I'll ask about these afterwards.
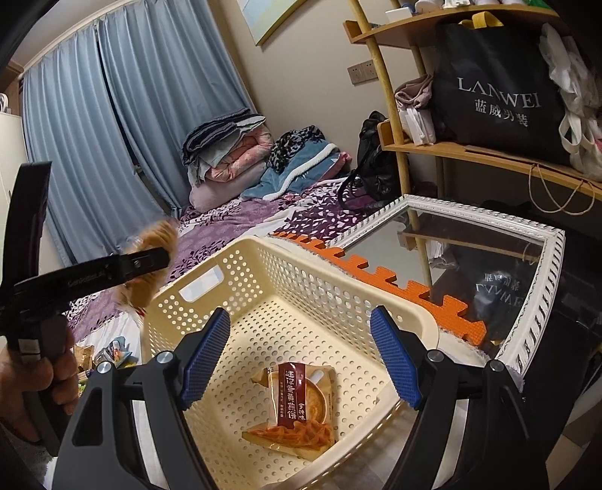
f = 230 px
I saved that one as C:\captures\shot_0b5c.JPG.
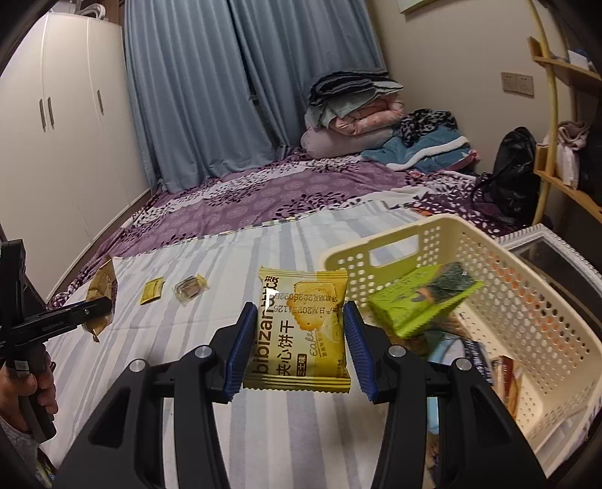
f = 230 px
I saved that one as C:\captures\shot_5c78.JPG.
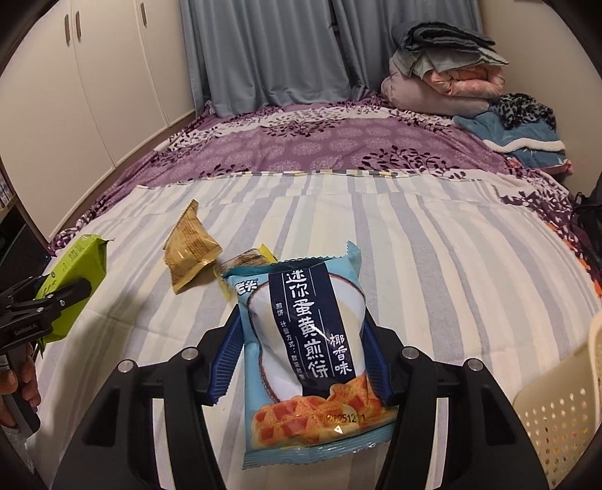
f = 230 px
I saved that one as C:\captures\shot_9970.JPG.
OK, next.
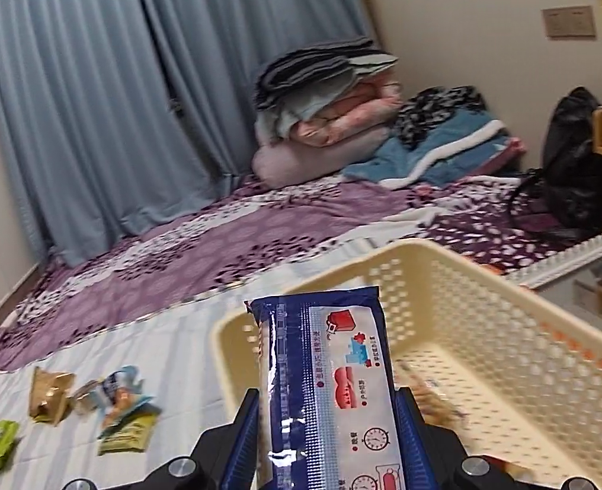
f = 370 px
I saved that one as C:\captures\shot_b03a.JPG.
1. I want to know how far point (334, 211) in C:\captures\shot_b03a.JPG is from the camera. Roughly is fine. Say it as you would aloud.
One hundred five centimetres.
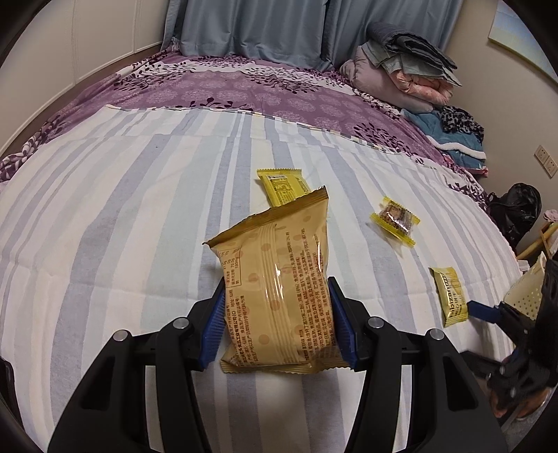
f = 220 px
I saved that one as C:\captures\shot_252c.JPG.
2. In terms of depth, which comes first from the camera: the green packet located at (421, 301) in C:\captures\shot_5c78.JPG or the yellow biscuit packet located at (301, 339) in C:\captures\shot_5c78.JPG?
The yellow biscuit packet.
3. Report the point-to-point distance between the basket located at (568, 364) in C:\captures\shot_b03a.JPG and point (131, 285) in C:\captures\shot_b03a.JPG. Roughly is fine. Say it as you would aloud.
One hundred ten centimetres.
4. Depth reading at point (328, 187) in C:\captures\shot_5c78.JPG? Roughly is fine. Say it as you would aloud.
Ninety-five centimetres.
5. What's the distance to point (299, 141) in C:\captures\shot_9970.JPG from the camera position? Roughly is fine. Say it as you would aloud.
Seventy-four centimetres.
